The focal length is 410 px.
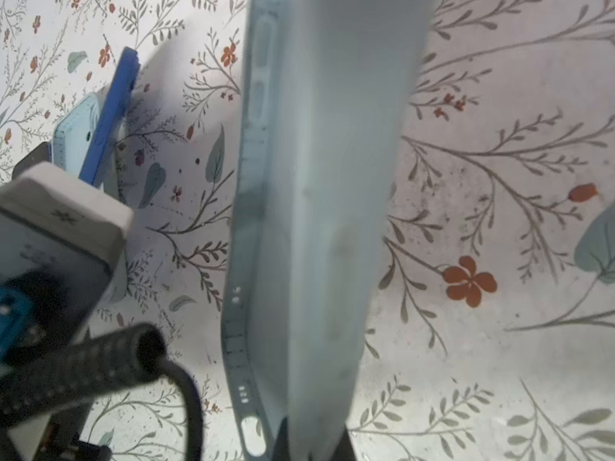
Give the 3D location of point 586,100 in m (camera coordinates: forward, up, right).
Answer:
(0.142, 0.044, 0.101)

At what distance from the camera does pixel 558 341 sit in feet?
0.469

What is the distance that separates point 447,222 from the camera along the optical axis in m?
0.166

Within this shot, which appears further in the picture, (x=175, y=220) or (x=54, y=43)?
(x=54, y=43)

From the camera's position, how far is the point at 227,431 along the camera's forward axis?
8.81 inches

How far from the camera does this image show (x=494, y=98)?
158mm

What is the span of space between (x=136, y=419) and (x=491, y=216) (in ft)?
0.794

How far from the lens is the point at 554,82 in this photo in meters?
0.147

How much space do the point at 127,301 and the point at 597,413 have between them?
26.3 cm

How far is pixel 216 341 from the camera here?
0.762 feet

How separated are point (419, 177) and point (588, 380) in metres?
0.090

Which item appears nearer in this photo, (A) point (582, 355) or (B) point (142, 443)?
(A) point (582, 355)

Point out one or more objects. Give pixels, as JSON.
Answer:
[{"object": "pale case", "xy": [328, 109]}]

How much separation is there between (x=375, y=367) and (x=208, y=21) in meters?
0.219

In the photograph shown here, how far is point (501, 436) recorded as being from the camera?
152 mm

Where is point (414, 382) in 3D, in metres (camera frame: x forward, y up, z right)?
(0.170, -0.058, 0.045)

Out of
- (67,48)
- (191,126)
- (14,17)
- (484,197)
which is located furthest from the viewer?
(14,17)

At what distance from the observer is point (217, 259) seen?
0.773 ft
